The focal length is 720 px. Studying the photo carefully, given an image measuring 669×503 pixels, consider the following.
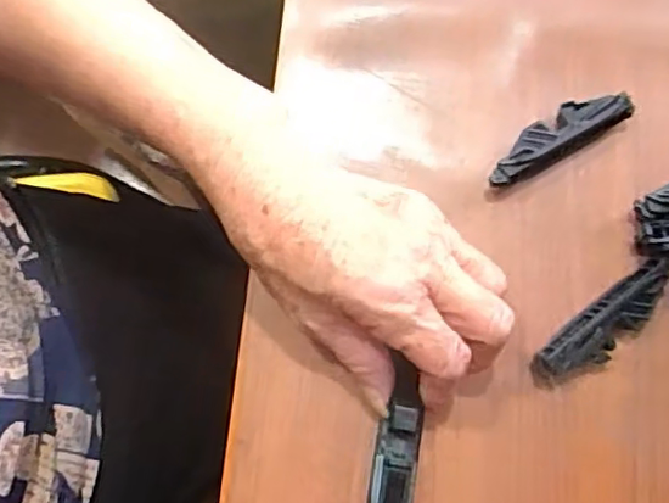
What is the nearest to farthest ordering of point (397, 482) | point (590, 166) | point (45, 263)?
1. point (397, 482)
2. point (590, 166)
3. point (45, 263)

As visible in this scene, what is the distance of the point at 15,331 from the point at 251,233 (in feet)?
0.410

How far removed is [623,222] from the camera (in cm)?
35.0

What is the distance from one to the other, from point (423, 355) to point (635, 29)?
0.720 ft

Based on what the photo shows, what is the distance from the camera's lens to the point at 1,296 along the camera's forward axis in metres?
0.335

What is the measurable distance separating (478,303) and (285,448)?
111mm

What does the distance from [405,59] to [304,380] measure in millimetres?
172

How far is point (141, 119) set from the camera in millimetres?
297

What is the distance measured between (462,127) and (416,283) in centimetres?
11.4

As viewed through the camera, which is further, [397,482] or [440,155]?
[440,155]

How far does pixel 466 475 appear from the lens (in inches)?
12.89

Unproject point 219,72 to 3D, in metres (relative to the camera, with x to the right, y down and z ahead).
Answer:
(-0.050, -0.078, 0.310)

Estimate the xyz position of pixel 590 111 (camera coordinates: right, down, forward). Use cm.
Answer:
(12.5, -6.8, 34.4)

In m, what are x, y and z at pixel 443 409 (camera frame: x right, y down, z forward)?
(0.050, 0.072, 0.332)

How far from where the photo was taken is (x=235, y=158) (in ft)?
0.956

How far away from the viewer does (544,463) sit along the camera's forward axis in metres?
0.328

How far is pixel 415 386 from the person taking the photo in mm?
316

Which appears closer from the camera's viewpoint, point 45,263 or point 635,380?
point 635,380

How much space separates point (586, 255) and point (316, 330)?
140mm

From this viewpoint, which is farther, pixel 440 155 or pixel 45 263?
pixel 45 263

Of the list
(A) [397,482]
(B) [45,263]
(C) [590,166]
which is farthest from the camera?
(B) [45,263]

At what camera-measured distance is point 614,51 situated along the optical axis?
371mm

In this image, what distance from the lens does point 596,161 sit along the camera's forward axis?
35.7 cm
